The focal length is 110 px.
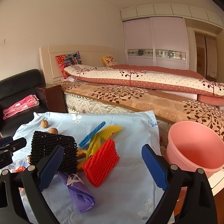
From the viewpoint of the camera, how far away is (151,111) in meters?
0.43

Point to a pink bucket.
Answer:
(195, 148)

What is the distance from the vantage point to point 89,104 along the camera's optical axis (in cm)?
78.8

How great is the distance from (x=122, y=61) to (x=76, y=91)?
7.441ft

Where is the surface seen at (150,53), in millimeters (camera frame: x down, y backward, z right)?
(-1507, -2318, 1004)

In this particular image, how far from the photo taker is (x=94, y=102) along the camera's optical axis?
29.58 inches

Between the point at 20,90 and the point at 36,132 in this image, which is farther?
the point at 20,90

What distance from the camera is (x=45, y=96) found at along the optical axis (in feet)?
2.65

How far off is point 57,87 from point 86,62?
1.02 metres

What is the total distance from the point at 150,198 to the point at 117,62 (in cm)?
275.2

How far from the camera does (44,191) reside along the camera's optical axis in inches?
5.52

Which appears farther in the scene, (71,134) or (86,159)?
(71,134)

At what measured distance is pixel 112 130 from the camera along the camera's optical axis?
32.5 cm

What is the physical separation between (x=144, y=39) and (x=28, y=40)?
2.59m

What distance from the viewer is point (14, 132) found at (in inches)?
23.12

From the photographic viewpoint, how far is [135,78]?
29.28 inches

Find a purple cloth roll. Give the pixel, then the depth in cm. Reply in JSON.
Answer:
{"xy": [78, 191], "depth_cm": 13.7}

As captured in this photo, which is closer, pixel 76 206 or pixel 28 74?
pixel 76 206

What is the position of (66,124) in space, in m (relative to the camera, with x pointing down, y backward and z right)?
(0.047, -0.388, -0.179)
